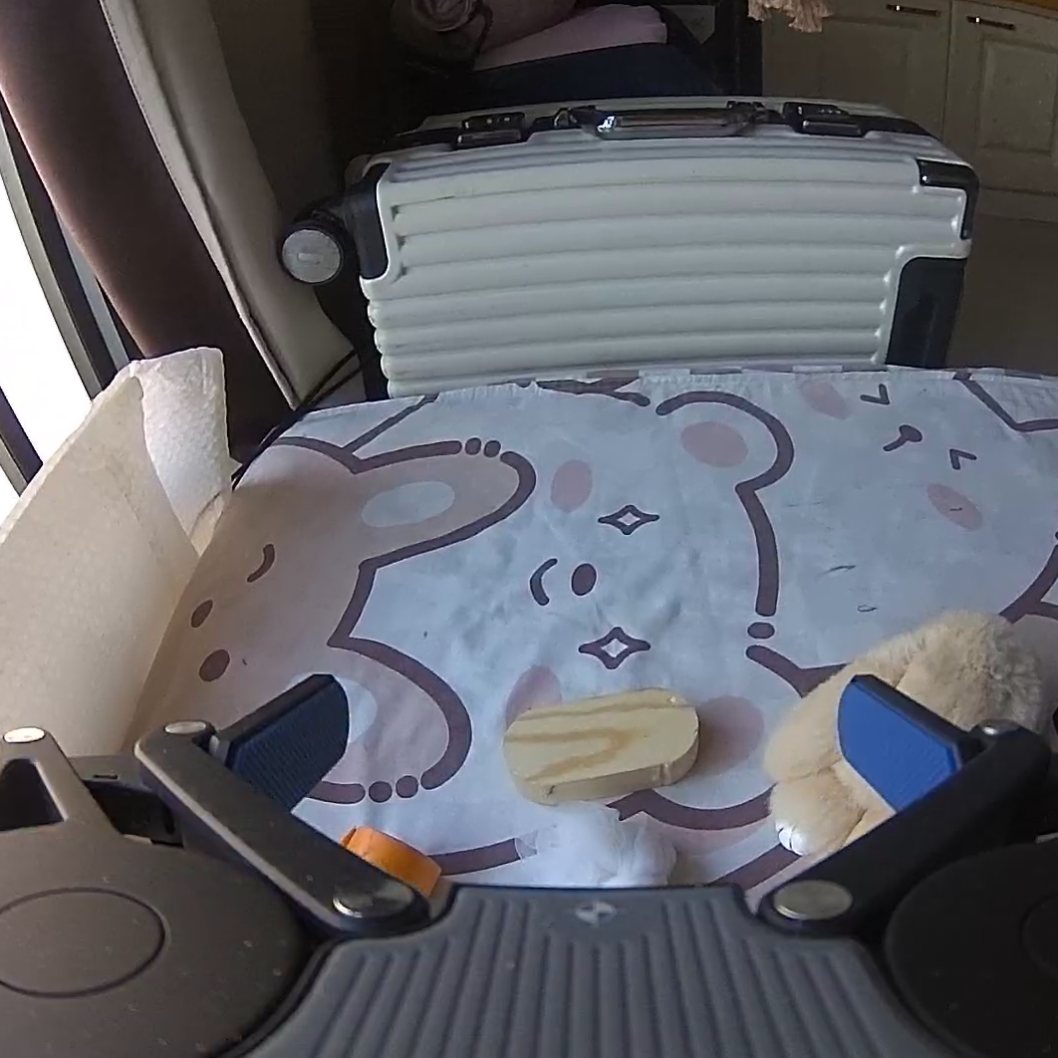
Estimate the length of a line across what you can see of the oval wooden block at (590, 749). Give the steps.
Actual span ≈ 9.3 cm
Edge pixels: (505, 763), (699, 733)
Span in pixels = √((699 − 505)² + (763 − 733)²) = 196 px
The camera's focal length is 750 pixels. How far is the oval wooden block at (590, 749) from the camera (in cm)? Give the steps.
Depth = focal length × actual span / span in pixels = 750 × 9.3 / 196 = 35.6 cm
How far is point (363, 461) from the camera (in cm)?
54.7
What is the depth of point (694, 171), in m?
0.484
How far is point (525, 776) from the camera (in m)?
0.332
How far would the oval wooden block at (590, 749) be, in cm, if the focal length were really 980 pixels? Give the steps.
Depth = focal length × actual span / span in pixels = 980 × 9.3 / 196 = 46.5 cm
